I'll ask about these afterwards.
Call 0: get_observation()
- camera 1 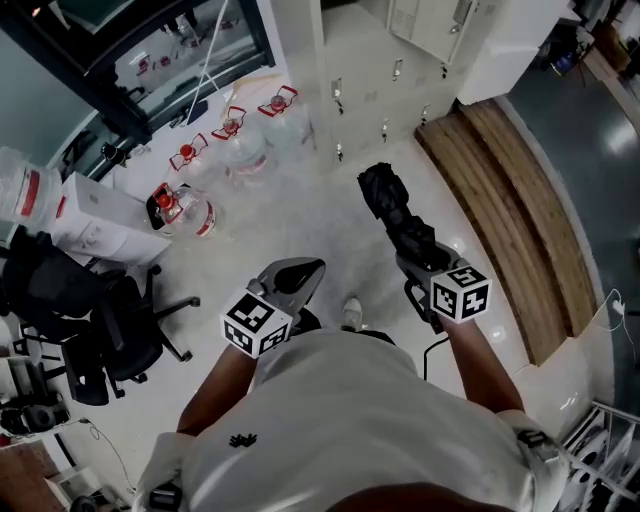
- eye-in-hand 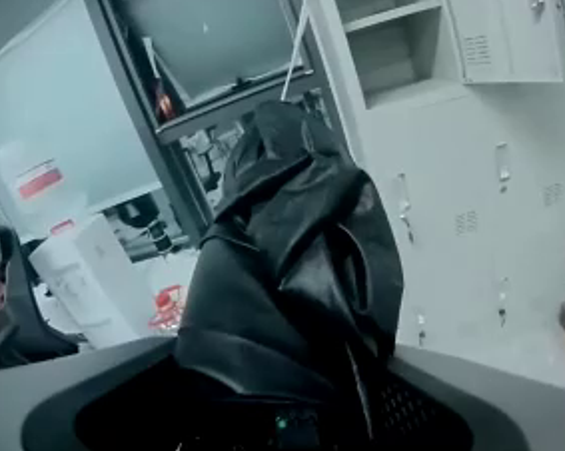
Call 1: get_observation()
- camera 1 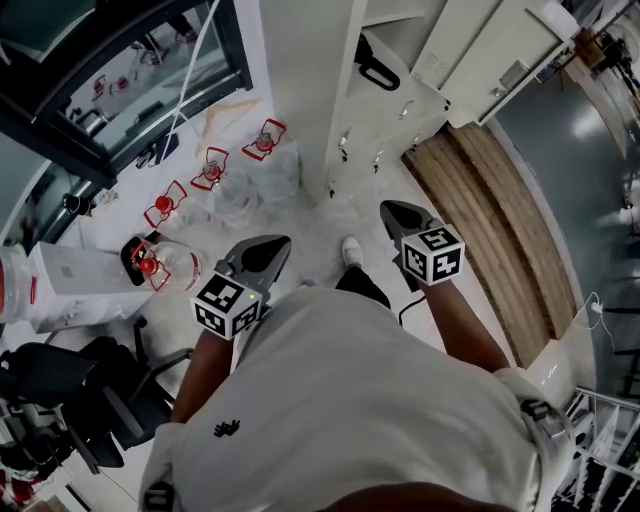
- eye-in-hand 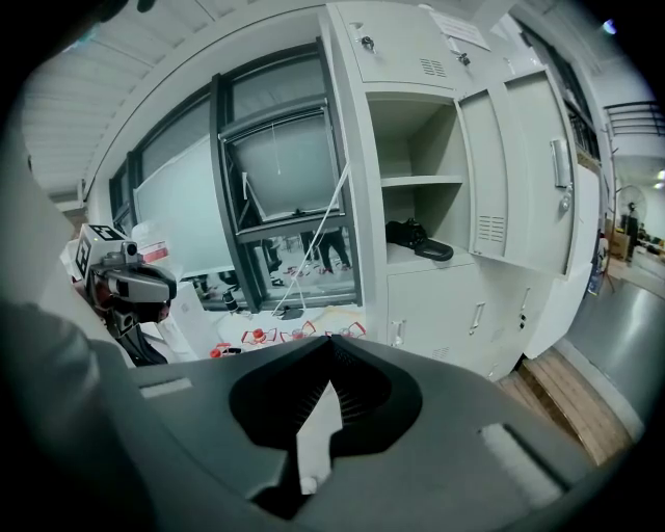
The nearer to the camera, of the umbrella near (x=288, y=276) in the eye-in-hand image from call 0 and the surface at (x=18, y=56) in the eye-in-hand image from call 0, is the umbrella near (x=288, y=276) in the eye-in-hand image from call 0.
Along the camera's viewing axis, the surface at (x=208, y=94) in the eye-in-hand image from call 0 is 1617 mm out.
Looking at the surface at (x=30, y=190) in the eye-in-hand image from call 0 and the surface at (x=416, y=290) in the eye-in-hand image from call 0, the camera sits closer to the surface at (x=416, y=290) in the eye-in-hand image from call 0.
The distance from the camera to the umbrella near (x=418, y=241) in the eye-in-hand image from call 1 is 441 mm.
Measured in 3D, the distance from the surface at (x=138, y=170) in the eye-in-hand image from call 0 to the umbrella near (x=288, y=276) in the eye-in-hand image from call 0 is 1710 mm.
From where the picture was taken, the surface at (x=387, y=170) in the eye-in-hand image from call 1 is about 658 mm away.
